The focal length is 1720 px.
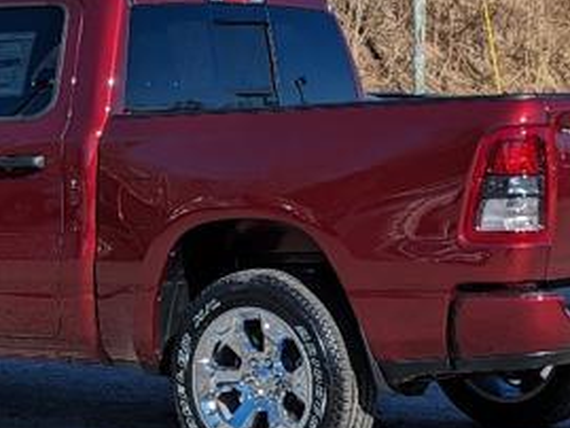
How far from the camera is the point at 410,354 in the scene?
19.7ft

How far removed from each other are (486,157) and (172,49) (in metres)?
1.77

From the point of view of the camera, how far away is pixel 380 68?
37.6 meters

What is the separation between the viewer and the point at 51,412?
8067 millimetres

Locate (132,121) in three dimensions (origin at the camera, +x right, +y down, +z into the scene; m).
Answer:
(-0.59, -0.36, 6.63)

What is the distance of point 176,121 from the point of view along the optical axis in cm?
650

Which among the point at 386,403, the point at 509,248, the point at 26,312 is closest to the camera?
the point at 509,248

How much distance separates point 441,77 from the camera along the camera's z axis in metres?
39.0

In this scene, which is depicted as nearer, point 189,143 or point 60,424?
point 189,143

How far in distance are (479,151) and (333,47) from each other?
2169 mm

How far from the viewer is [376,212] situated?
19.7ft

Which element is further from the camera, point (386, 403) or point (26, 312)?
point (386, 403)

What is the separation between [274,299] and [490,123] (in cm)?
109

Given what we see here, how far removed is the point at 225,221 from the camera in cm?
650

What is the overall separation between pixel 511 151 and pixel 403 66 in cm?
3232

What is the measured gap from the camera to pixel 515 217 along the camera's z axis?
5797 mm

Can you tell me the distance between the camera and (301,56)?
760cm

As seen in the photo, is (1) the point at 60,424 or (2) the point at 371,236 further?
(1) the point at 60,424

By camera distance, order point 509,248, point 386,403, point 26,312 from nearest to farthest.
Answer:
point 509,248, point 26,312, point 386,403

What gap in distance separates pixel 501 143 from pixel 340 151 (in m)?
0.62

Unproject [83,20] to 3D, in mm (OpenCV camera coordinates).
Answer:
(-808, -779, 6856)

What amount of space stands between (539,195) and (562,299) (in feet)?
1.18

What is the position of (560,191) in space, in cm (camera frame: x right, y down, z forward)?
(93, -7, 586)
